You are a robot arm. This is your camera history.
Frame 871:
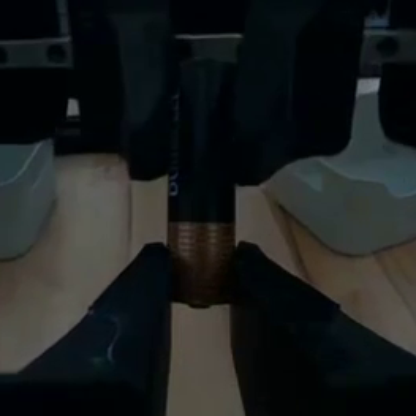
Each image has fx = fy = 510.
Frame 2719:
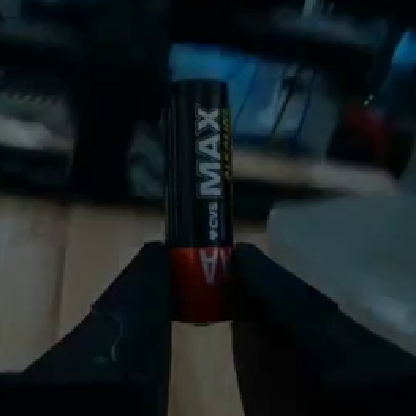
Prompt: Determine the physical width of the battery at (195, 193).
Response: ~13 millimeters

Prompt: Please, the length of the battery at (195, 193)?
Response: ~48 millimeters

